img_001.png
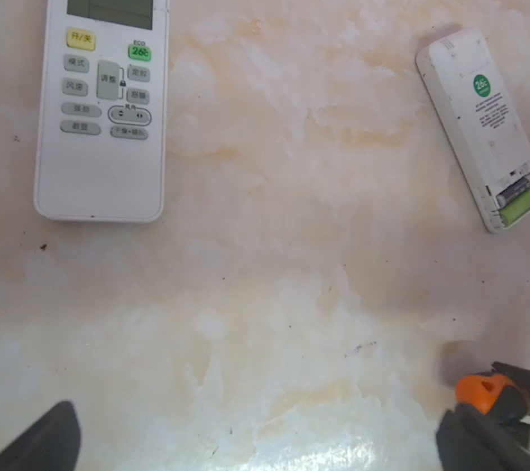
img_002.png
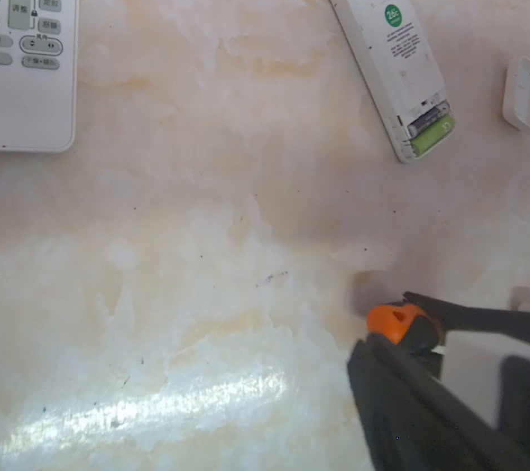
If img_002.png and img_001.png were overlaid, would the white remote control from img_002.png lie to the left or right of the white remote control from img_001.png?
Left.
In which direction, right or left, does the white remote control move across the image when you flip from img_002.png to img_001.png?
Right.
